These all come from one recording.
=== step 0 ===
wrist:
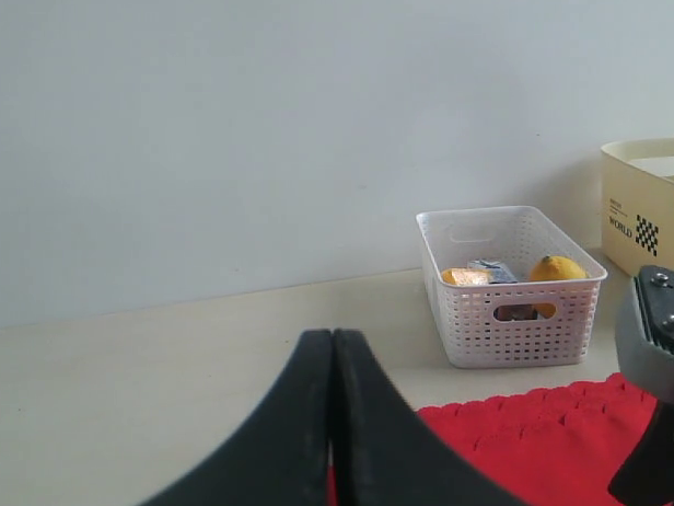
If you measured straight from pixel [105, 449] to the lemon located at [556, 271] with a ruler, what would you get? approx. 14.9 inches
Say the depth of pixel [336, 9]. approx. 20.6 inches
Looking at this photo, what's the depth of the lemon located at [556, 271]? approx. 17.5 inches
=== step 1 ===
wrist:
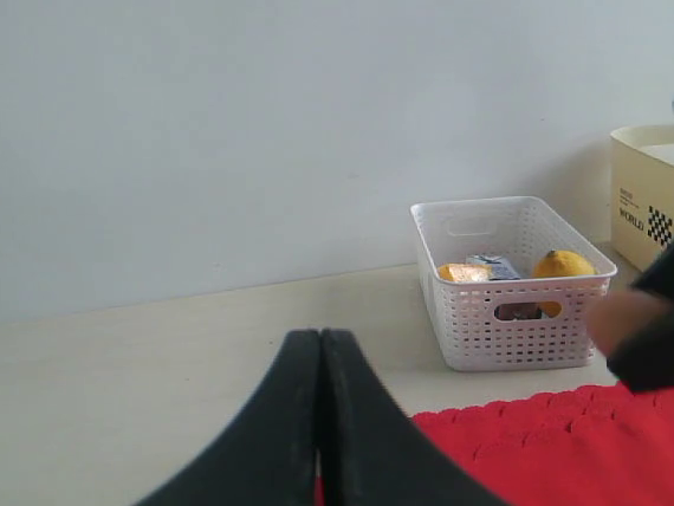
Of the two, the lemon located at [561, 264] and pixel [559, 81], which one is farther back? pixel [559, 81]
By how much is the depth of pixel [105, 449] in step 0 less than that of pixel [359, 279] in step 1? 8.4 inches
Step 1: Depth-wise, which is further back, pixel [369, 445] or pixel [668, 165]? pixel [668, 165]
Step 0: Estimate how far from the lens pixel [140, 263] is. approx. 23.8 inches
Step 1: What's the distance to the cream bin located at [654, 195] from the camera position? approx. 22.1 inches
